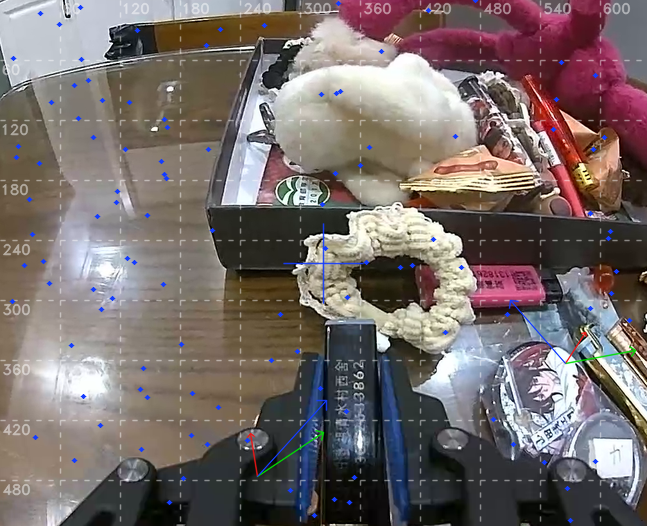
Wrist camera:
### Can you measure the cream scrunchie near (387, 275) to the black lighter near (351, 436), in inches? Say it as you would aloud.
Four inches

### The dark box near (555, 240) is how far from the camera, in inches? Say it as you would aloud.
Seven inches

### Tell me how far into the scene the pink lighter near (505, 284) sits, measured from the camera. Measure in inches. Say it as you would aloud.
Seven inches

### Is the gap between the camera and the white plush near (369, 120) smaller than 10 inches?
Yes

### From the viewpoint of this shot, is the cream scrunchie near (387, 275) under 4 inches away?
No

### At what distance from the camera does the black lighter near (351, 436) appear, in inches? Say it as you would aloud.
Four inches

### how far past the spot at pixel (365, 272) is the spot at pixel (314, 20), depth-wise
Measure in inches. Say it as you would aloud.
Eleven inches

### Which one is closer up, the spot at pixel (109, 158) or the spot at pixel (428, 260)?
The spot at pixel (428, 260)

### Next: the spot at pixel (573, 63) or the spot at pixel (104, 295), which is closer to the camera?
The spot at pixel (104, 295)

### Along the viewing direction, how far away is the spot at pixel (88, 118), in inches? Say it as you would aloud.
Eleven inches

